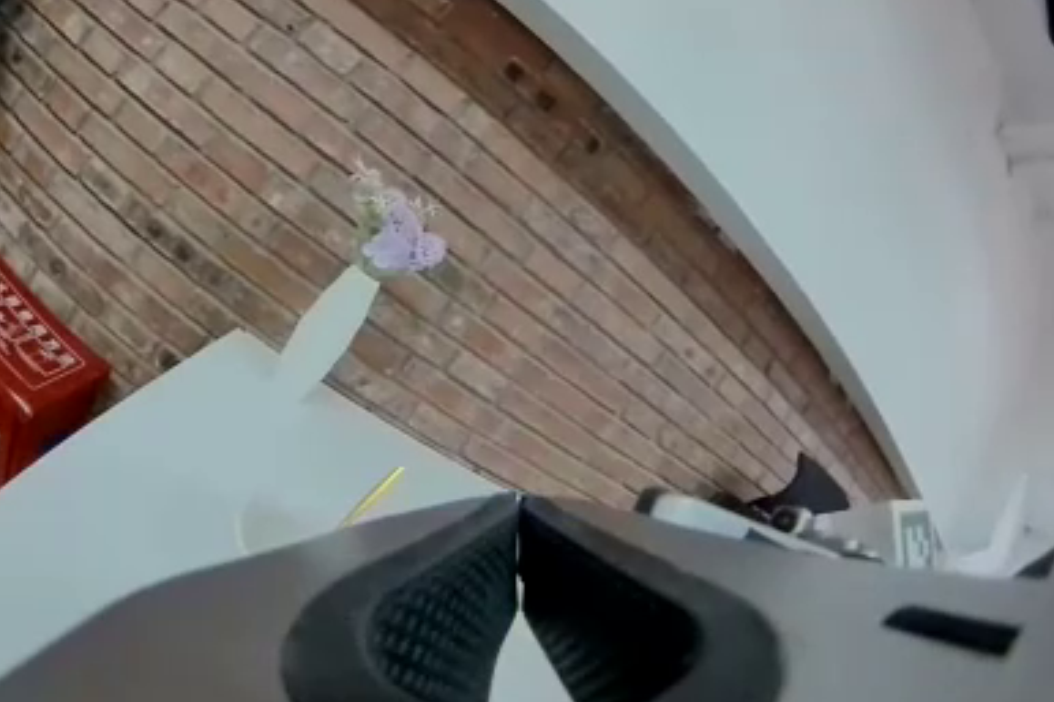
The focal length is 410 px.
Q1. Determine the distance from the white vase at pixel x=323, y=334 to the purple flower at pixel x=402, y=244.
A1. Around 17 cm.

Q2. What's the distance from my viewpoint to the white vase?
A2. Approximately 54 cm.

